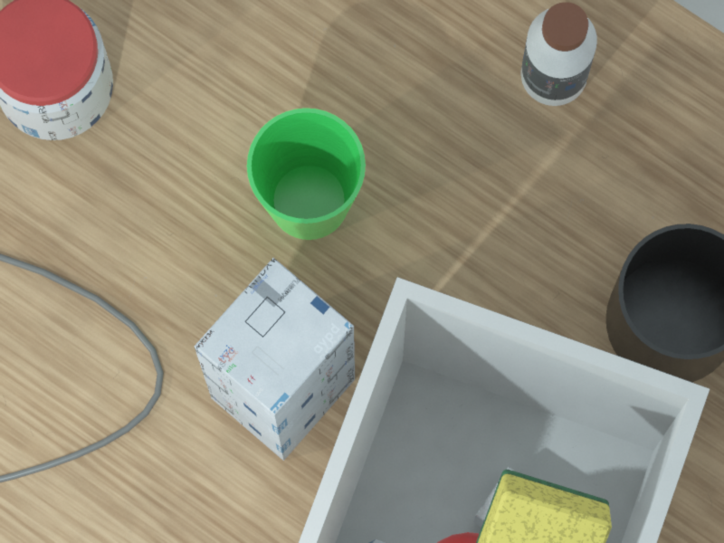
Question: How far back from the lens is the cup seen at (306, 171)?
Answer: About 1.98 metres

Question: Quick one: depth of the spot at pixel (220, 162)?
Answer: About 1.99 metres

Question: Give me the direct distance from the box seen at (278, 358) to the cup seen at (306, 171).
Answer: About 0.26 metres

